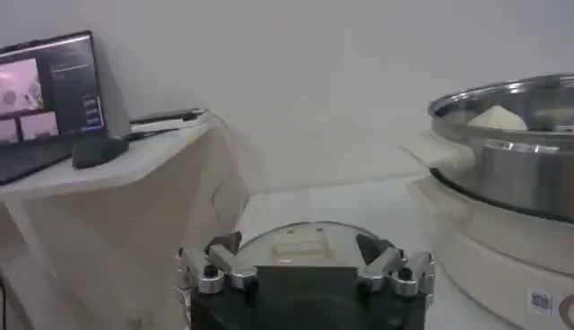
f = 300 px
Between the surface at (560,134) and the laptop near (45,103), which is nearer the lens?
surface at (560,134)
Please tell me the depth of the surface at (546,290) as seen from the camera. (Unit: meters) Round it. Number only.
0.28
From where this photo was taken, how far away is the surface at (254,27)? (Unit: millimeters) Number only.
647
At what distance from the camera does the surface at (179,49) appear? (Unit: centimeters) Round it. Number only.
68
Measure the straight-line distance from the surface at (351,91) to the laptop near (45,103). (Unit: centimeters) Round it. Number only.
72
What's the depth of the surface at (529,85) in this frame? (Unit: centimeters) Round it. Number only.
42
